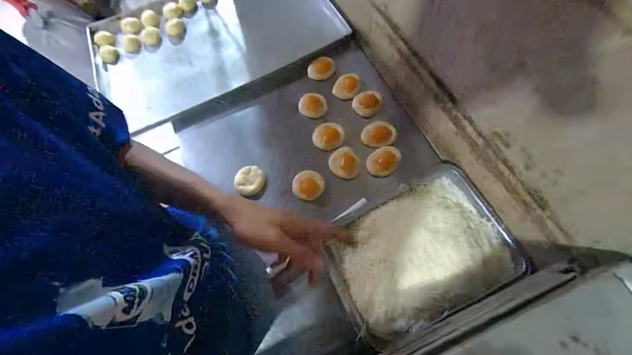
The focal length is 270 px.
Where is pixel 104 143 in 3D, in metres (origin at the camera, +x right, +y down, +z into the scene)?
(-0.243, -0.039, 0.311)

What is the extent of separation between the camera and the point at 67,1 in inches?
65.59

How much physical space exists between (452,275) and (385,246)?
124mm

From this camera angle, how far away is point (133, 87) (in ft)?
2.736

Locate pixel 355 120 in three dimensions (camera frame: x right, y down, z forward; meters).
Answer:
(0.098, -0.142, 0.678)

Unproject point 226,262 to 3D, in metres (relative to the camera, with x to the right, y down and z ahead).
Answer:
(-0.164, 0.156, 0.497)

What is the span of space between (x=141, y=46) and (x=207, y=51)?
22.0 cm

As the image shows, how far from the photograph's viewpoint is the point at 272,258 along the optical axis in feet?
1.815

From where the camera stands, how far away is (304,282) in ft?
1.815

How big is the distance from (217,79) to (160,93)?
0.181 m

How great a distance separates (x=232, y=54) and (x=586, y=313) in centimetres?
91.7

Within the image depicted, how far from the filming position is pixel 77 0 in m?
1.655

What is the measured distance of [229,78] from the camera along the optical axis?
786 mm

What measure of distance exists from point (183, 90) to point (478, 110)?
0.766 m

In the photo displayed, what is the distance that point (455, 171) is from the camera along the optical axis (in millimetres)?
569

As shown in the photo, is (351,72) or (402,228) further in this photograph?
(351,72)

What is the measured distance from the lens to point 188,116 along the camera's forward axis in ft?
2.369

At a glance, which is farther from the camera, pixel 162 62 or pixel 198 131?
pixel 162 62

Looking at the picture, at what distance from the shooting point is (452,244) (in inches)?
19.71

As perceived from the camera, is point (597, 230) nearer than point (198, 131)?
Yes

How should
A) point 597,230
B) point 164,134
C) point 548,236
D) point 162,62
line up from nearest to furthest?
point 597,230
point 548,236
point 164,134
point 162,62

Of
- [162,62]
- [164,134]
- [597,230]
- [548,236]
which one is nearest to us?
[597,230]

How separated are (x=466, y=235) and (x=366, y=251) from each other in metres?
0.190
